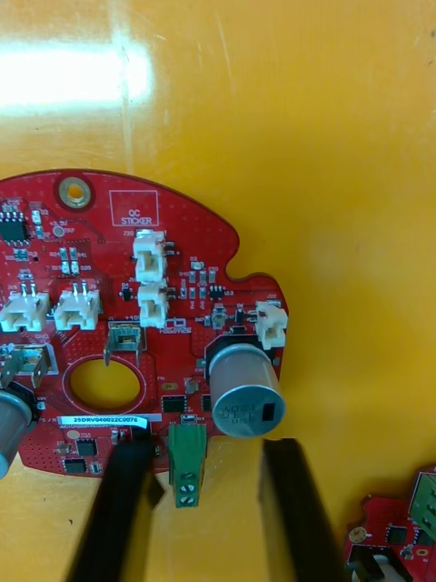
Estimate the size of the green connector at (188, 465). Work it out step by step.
Physical size ≈ 2.1 cm
Endpoints: (188, 425), (188, 506)
Apparent size = 506 - 425 = 81 px
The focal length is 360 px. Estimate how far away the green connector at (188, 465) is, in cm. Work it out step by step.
Depth = focal length × physical size / apparent size = 360 × 2.1 / 81 = 9.3 cm
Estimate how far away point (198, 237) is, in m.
0.075
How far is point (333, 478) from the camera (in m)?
0.116
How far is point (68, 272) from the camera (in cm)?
7.7
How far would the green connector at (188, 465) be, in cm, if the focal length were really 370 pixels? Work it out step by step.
Depth = focal length × physical size / apparent size = 370 × 2.1 / 81 = 9.6 cm
